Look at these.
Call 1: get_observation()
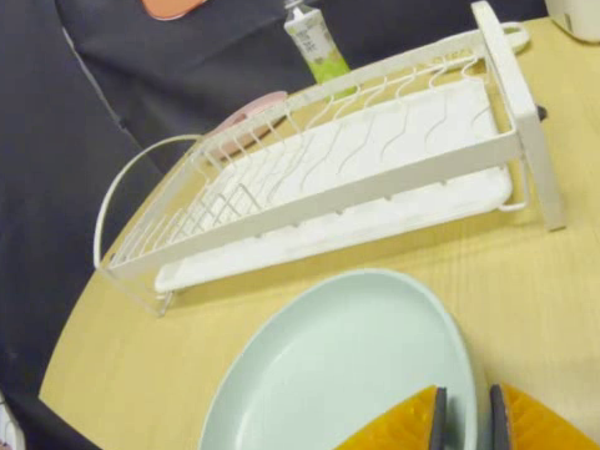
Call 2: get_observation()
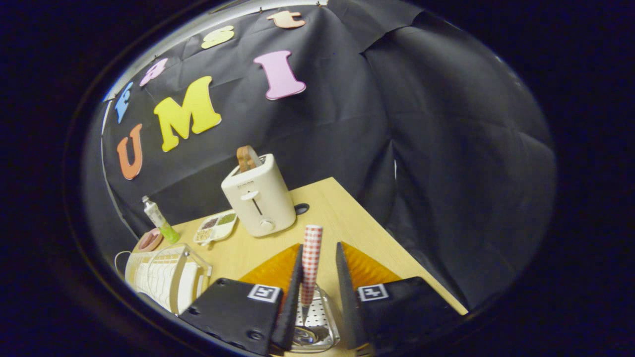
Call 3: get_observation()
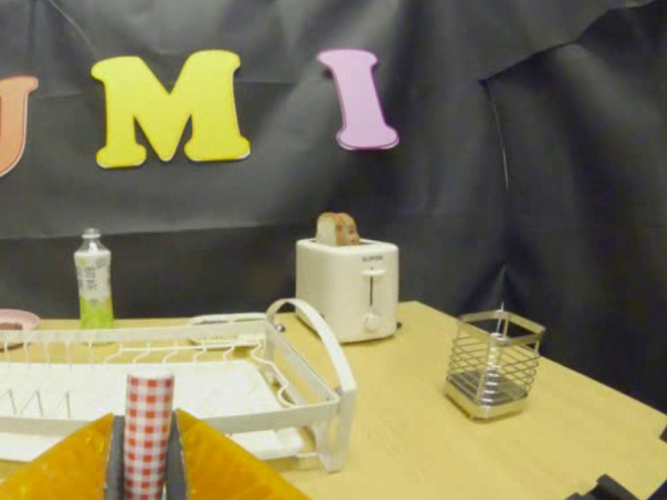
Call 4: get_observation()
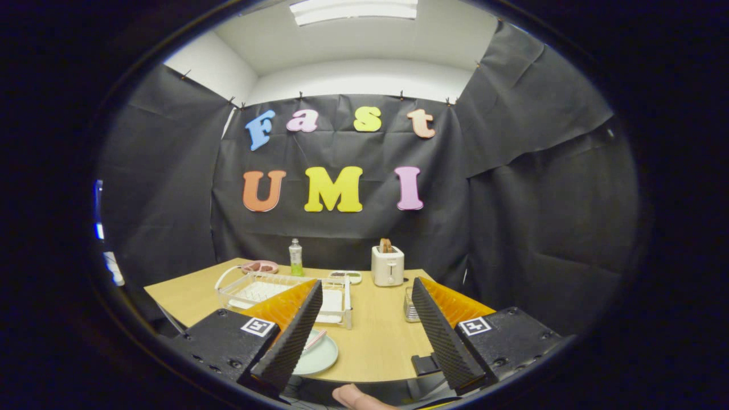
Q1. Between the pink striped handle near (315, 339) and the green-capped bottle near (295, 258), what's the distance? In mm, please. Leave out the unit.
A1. 547

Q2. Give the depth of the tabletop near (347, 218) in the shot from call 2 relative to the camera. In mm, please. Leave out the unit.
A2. 364

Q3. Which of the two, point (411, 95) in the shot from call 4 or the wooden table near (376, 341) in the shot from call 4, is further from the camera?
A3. point (411, 95) in the shot from call 4

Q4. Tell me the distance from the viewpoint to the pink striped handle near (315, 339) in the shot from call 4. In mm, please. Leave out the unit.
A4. 298

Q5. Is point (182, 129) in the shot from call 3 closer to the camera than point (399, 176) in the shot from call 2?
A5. nope

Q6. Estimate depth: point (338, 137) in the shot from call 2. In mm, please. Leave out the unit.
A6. 683

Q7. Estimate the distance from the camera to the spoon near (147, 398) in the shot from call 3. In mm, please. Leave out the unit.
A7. 107

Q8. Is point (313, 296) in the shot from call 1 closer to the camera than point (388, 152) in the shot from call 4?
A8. yep

